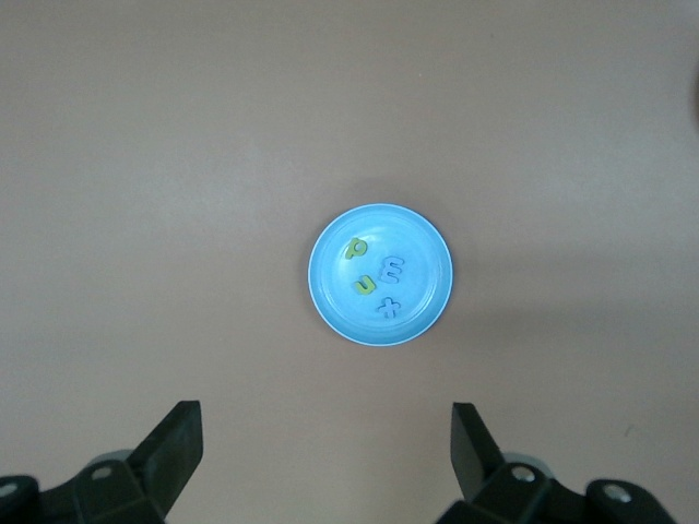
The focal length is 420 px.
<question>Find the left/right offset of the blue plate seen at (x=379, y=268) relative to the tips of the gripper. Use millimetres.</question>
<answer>right by 47 millimetres</answer>
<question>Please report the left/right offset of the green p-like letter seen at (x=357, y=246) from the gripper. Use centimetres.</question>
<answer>right by 1.6 centimetres</answer>
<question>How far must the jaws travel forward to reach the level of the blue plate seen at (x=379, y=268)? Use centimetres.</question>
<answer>44.6 centimetres</answer>
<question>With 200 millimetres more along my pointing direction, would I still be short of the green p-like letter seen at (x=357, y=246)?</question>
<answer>yes</answer>
